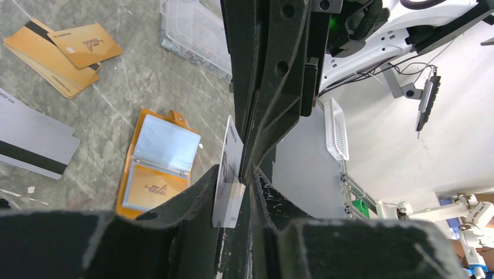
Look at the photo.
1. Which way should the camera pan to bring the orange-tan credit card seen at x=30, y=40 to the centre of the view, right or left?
left
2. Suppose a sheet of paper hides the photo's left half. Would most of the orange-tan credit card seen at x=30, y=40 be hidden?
yes
